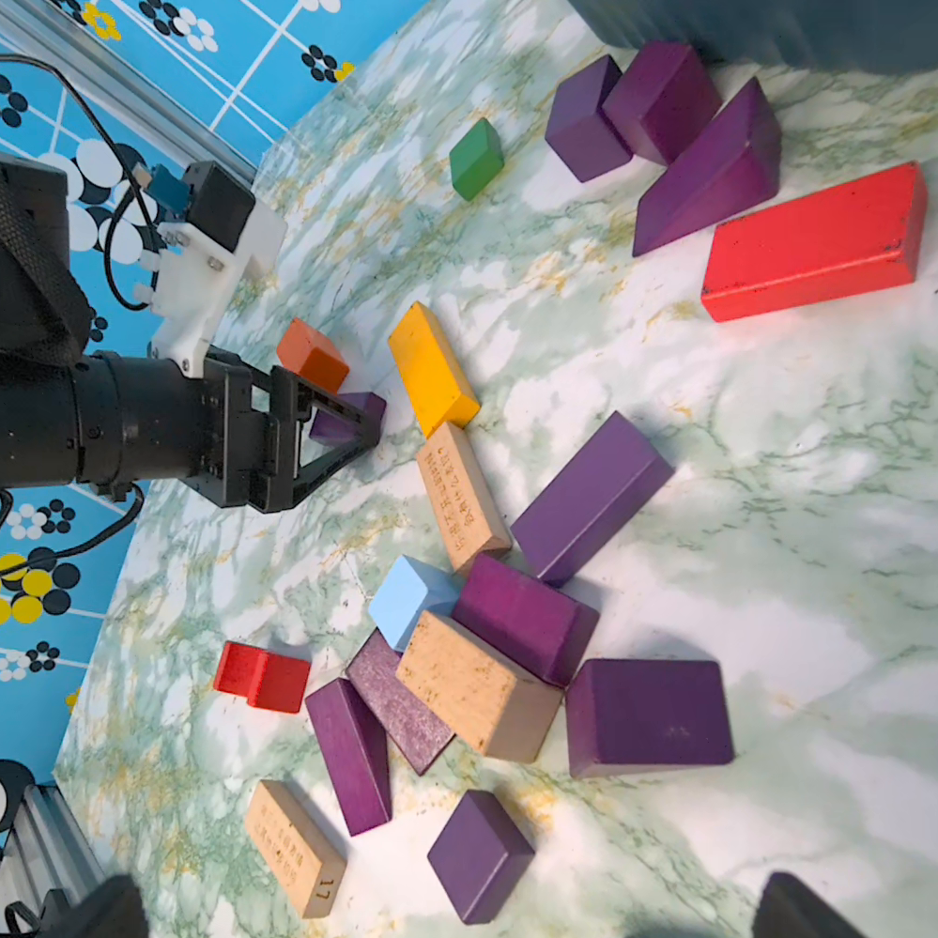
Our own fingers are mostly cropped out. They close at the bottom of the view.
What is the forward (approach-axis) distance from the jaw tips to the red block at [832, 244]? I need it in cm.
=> about 14.8 cm
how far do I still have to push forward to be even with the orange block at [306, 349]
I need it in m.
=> about 0.360 m
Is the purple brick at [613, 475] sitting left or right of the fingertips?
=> right
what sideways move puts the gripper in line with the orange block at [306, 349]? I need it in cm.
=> 8.5 cm to the left
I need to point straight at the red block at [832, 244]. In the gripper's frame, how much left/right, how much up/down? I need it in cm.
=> 11.9 cm to the right, then 8.0 cm up
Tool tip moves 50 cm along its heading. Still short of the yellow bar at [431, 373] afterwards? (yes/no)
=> no
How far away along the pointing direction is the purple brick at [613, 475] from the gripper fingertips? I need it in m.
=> about 0.151 m
